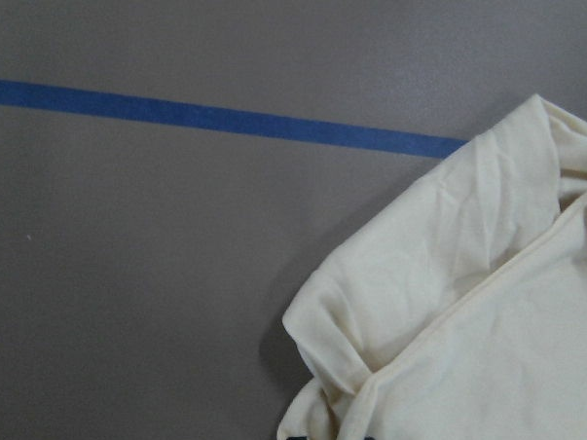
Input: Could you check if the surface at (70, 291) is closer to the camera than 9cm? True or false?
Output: false
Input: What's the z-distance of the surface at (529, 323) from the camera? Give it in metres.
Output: 0.181m
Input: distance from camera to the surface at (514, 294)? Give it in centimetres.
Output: 17.9cm
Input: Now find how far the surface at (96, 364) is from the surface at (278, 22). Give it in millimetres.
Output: 154mm
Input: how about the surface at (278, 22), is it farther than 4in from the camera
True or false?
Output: true
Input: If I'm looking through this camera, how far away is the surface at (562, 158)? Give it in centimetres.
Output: 19.5cm
